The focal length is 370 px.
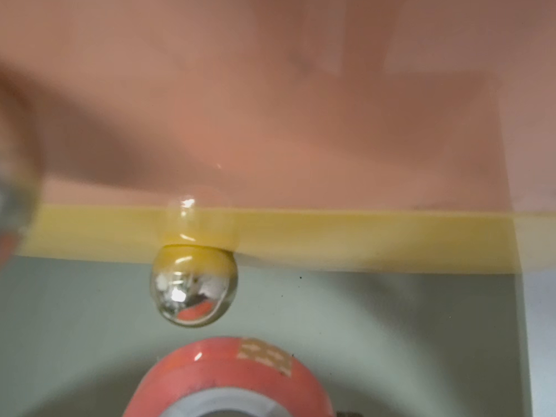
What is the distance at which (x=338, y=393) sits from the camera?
20.1 cm

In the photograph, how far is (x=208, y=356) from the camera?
0.272ft

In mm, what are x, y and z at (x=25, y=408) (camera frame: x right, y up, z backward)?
(-112, -83, -164)

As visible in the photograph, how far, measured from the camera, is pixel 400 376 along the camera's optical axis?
202 millimetres

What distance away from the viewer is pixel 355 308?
210mm

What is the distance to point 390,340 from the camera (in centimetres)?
20.6

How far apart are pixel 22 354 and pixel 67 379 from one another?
0.023m

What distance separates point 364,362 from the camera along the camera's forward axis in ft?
0.671

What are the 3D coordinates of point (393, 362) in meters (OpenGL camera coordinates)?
(0.063, -0.079, -0.204)

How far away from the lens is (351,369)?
0.669 ft

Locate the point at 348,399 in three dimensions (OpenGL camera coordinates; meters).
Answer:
(0.038, -0.096, -0.200)

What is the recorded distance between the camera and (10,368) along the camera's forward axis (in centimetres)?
16.4

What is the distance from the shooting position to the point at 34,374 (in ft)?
0.553
